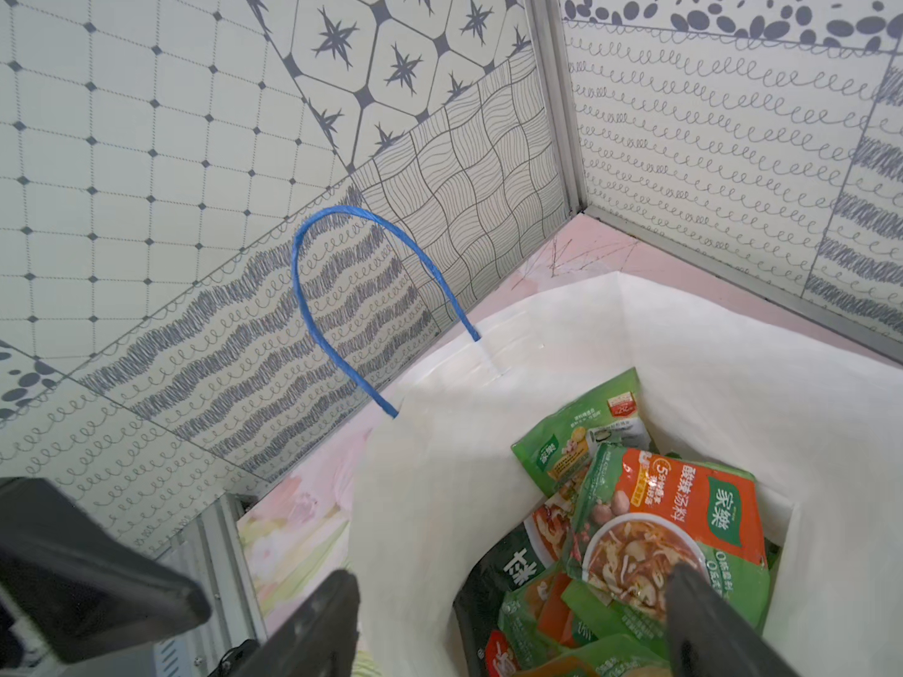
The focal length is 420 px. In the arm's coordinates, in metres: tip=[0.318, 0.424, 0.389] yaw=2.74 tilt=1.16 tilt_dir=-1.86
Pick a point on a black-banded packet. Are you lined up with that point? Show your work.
Black-banded packet: pixel (512, 569)
Going straight down, the gripper lands at: (601, 676)
Error right in the picture ≈ -0.072 m
Error up in the picture ≈ 0.076 m
Picture right, in the arm's axes = (cos(yaw), sin(yaw)) = (cos(2.74), sin(2.74)) = (-0.920, 0.391)
Picture up, in the arm's axes = (-sin(yaw), cos(yaw)) = (-0.391, -0.920)
Move = error right × picture right + error up × picture up = -0.072 × (-0.920, 0.391) + 0.076 × (-0.391, -0.920) = (0.037, -0.098) m
New position = tip + move = (0.318, 0.424) + (0.037, -0.098) = (0.355, 0.326) m
Length of the move = √(0.037² + (-0.098)²) = 0.105 m
Lined up (within 0.02 m)? 0.105 ≥ 0.02, so no
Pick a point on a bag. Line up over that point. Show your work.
Bag: pixel (849, 501)
Going straight down, the gripper lands at: (601, 676)
Error right in the picture ≈ 0.162 m
Error up in the picture ≈ 0.070 m
Picture right, in the arm's axes = (cos(yaw), sin(yaw)) = (cos(2.74), sin(2.74)) = (-0.920, 0.391)
Picture up, in the arm's axes = (-sin(yaw), cos(yaw)) = (-0.391, -0.920)
Move = error right × picture right + error up × picture up = 0.162 × (-0.920, 0.391) + 0.070 × (-0.391, -0.920) = (-0.176, -0.001) m
New position = tip + move = (0.318, 0.424) + (-0.176, -0.001) = (0.142, 0.423) m
Length of the move = √((-0.176)² + (-0.001)²) = 0.176 m
Already lined up (within 0.02 m)? 0.176 ≥ 0.02, so no
